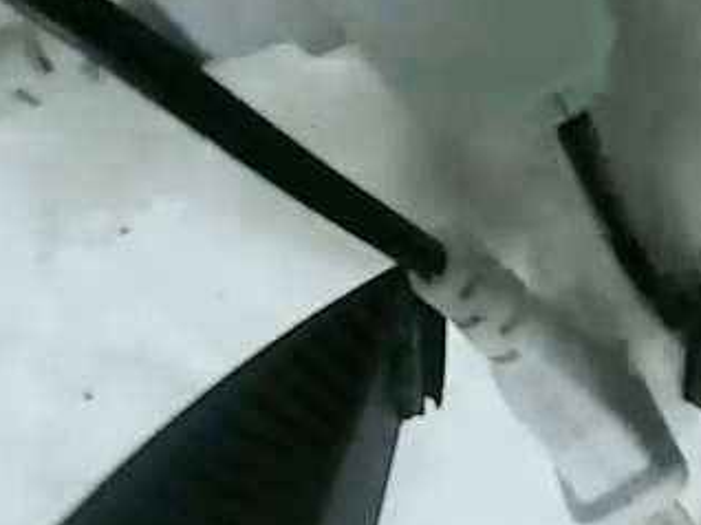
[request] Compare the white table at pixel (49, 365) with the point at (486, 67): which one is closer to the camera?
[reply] The point at (486, 67)
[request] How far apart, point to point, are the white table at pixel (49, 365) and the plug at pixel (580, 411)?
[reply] ~7.0 cm
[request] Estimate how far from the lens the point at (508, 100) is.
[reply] ~10.0 cm
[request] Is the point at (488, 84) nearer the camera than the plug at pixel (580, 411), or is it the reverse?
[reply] The point at (488, 84)
